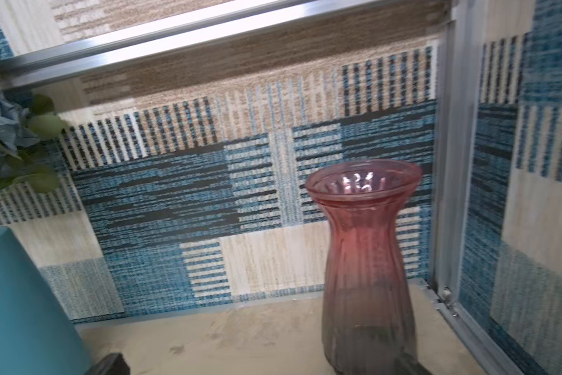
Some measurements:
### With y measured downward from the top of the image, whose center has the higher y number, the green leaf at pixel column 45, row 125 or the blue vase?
the blue vase

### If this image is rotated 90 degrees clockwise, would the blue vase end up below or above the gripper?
above

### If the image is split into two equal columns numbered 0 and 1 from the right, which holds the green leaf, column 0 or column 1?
column 1

